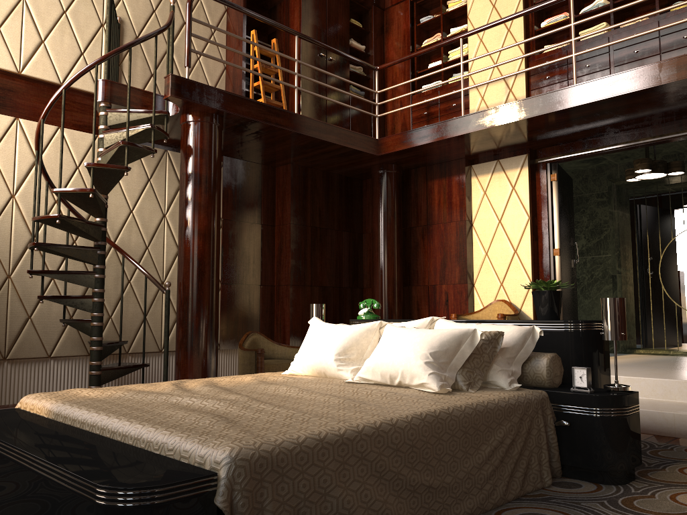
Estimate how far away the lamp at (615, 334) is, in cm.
253.3
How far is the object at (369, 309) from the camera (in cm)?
381.3
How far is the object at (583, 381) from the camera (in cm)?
250.0
